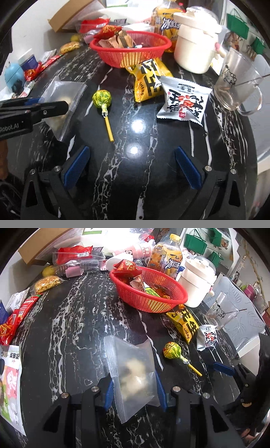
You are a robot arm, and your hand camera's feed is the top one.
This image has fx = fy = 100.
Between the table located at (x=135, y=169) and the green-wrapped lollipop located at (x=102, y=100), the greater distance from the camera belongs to the green-wrapped lollipop.
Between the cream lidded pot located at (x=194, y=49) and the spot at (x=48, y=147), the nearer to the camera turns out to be the spot at (x=48, y=147).
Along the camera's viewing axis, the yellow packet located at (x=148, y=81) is 14.1 cm out.
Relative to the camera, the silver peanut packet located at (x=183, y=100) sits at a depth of 11.8 cm.
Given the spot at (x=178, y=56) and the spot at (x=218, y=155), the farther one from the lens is the spot at (x=178, y=56).
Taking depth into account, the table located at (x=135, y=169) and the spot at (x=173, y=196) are 5.6 cm apart.
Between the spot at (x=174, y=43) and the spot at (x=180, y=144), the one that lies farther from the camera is the spot at (x=174, y=43).
